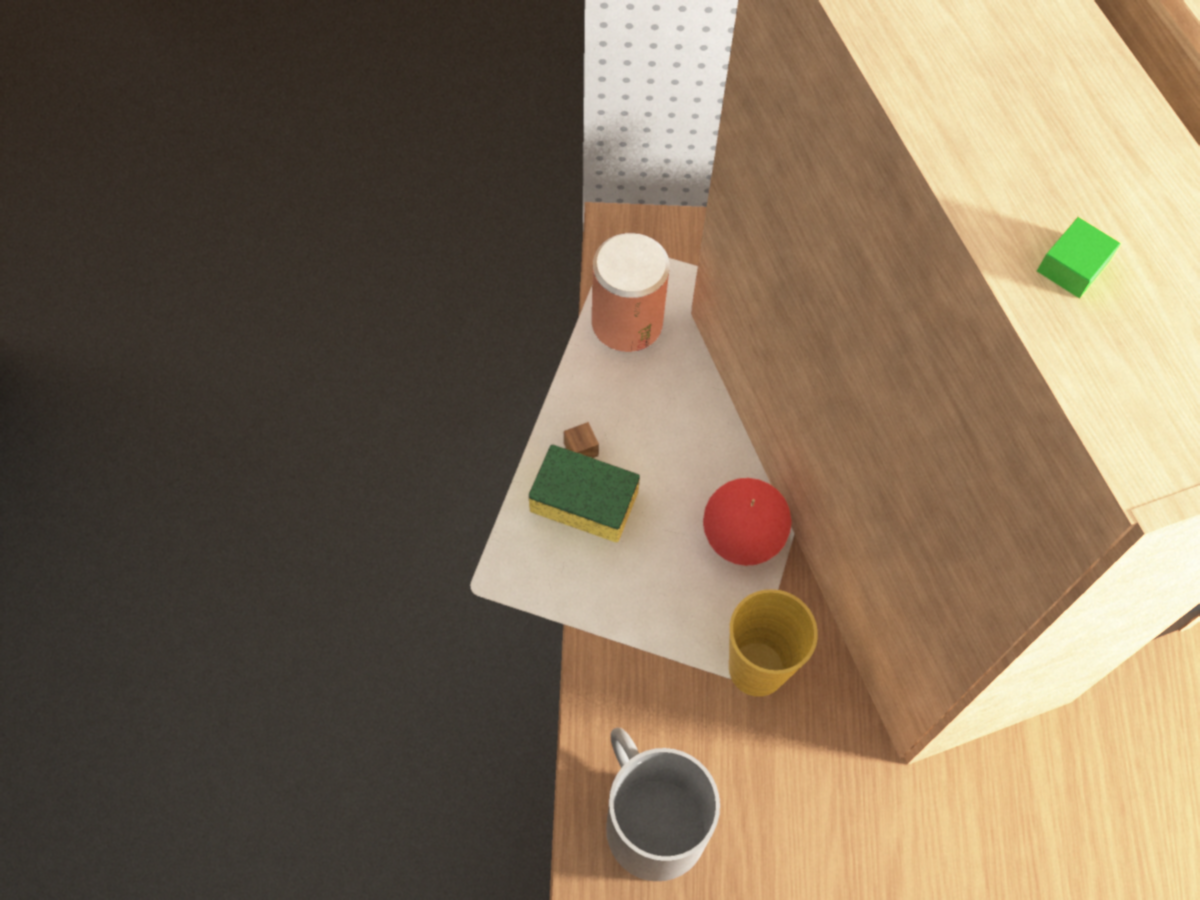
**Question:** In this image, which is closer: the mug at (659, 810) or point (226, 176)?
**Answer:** the mug at (659, 810)

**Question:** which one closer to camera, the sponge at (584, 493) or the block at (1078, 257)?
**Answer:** the block

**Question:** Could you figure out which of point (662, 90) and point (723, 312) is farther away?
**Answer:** point (662, 90)

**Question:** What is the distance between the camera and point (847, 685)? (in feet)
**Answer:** approximately 3.8 ft

